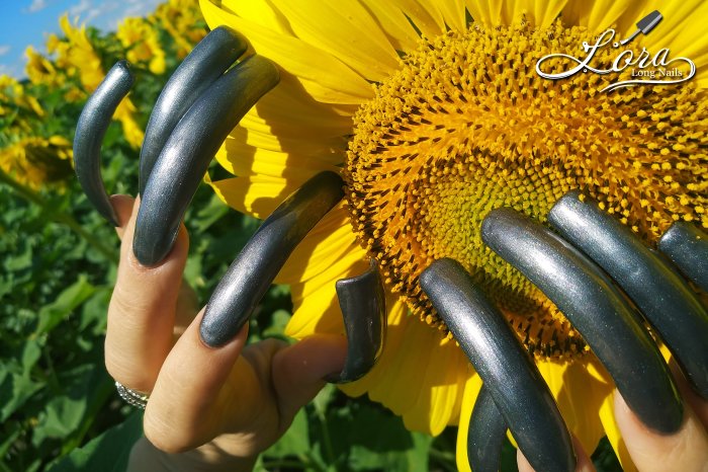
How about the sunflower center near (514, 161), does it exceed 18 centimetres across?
Nope
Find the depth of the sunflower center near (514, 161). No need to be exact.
36 centimetres
